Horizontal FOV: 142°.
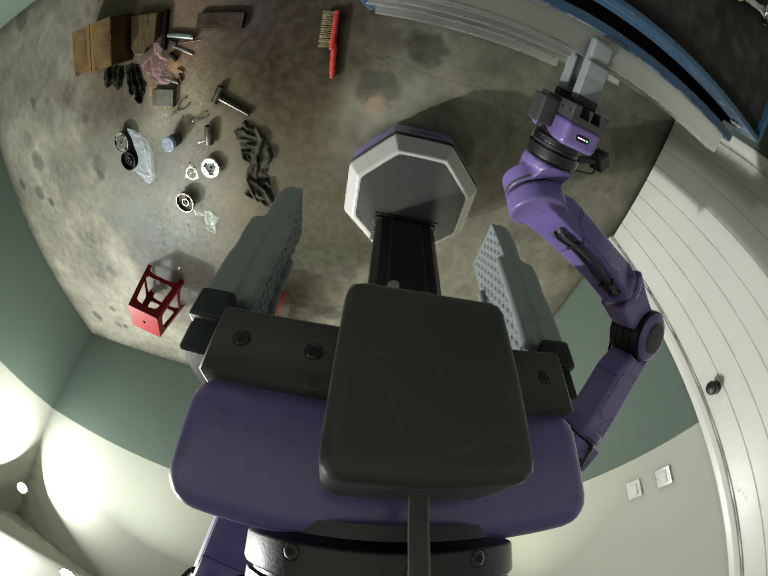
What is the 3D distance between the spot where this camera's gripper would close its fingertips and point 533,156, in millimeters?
269

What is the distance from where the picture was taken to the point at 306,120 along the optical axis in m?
1.127

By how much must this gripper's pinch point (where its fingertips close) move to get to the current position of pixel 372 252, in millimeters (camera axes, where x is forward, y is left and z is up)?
(869, 44, 87)

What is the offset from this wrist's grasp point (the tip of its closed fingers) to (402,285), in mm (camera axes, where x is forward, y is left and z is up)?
(751, -49, -24)

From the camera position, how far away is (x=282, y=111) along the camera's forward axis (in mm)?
1095

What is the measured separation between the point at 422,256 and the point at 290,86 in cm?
86.2

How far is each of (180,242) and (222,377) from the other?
1979 millimetres

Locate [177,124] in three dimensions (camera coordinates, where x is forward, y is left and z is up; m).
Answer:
(1.090, 0.972, 0.770)

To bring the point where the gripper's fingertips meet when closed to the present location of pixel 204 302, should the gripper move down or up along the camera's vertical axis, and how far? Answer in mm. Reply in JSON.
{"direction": "down", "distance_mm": 36}

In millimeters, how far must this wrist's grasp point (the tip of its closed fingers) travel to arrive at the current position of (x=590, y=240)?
340

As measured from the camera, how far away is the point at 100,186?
128.5 centimetres

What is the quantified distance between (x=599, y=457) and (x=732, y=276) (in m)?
1.089

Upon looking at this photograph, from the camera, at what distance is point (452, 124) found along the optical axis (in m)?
1.116

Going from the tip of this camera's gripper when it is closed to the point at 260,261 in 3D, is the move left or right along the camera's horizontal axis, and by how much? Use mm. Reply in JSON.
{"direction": "left", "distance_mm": 48}

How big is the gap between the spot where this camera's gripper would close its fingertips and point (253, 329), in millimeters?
102

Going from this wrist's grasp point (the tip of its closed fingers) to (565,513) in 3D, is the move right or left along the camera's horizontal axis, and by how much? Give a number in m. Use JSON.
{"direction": "right", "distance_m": 0.035}

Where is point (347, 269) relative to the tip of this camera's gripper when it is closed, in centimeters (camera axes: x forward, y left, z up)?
(154.7, 20.7, 7.1)

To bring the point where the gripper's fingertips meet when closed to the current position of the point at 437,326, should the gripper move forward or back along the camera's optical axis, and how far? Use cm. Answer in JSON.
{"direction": "back", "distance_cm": 10.3}

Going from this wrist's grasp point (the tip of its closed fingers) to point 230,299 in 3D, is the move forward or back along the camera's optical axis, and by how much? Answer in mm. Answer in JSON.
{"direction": "back", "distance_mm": 70}

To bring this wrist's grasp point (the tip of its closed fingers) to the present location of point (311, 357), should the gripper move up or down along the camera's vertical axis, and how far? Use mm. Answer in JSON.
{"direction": "down", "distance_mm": 47}
